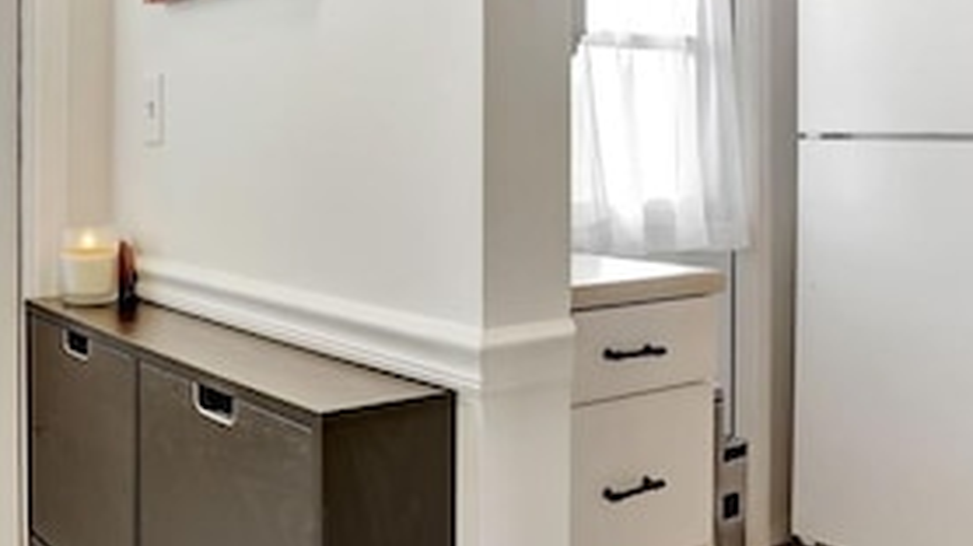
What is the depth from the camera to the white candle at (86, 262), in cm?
215.8
